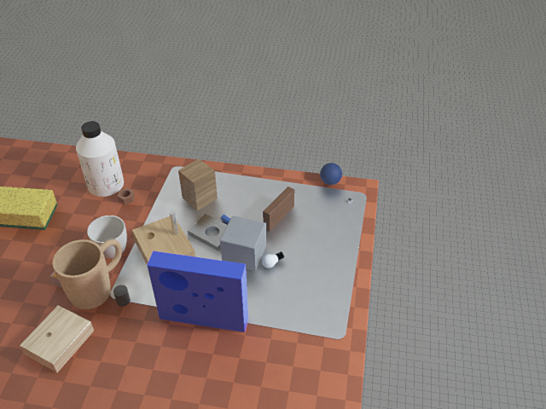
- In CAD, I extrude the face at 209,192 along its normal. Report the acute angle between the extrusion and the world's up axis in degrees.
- 90 degrees
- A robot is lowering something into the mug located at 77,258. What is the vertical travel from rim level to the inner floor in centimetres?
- 7.9 centimeters
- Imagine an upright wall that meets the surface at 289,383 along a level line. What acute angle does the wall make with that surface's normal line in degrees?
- 0 degrees
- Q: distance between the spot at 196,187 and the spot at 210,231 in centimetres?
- 7.7 centimeters
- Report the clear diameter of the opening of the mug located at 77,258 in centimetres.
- 6.3 centimeters
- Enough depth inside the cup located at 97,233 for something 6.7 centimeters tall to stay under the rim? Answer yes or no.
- no
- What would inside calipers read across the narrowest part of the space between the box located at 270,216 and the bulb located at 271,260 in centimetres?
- 5.6 centimeters
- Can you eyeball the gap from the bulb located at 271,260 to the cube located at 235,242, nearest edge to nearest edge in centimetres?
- 0.5 centimeters
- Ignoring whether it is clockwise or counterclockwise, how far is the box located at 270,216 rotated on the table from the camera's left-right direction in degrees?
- 55 degrees
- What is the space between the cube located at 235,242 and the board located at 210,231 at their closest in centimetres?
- 0.5 centimeters
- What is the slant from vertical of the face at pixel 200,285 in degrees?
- 0 degrees
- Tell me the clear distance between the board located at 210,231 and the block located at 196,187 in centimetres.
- 2.2 centimeters
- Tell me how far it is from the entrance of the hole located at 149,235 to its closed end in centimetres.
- 0.7 centimeters
